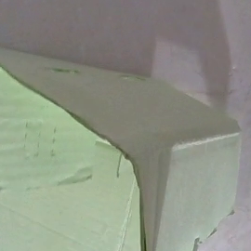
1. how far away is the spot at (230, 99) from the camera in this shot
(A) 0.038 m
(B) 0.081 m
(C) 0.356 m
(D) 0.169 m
D
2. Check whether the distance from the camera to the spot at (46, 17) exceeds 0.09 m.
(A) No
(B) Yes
B
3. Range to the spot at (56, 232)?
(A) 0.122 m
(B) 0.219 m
B
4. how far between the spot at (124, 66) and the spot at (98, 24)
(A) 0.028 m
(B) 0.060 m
A
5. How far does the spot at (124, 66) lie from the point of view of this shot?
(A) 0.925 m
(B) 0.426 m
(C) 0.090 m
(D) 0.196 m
D
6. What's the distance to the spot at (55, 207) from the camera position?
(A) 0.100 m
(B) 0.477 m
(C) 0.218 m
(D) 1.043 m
C
